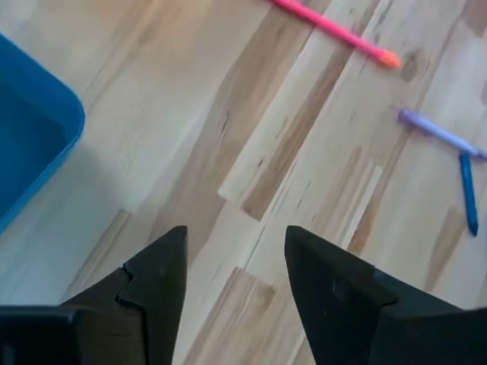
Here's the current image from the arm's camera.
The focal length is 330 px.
Operator question: how far should I jog the arm left/right and up/down to center on the pink pencil at (387, 57), in mm?
=> Right by 157 mm, up by 65 mm
Operator question: how far should I jog the arm left/right and up/down to center on the purple pen at (409, 117), in mm?
=> Right by 184 mm, up by 9 mm
How far in front of the end effector tip, along its axis, is the purple pen at (409, 117), in mm?
=> 231 mm
What's the camera's distance to the pink pencil at (387, 57), in mm?
=> 314 mm
